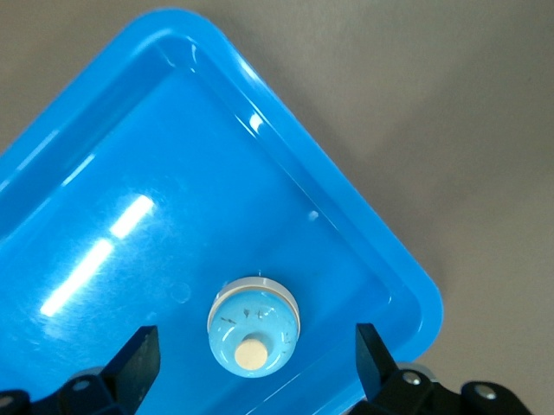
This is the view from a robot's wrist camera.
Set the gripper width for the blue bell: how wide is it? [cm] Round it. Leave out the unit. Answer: 6
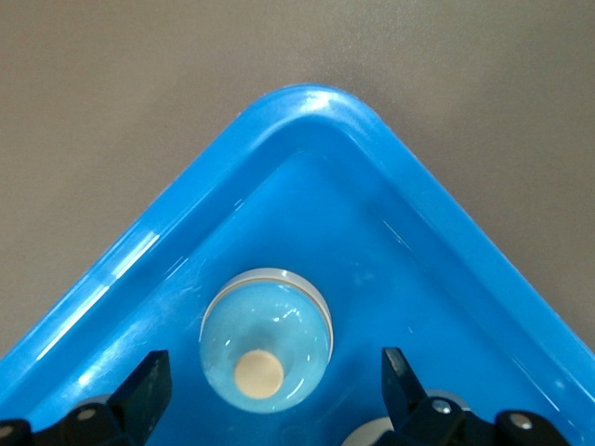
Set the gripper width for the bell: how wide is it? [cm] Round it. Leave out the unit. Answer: 6
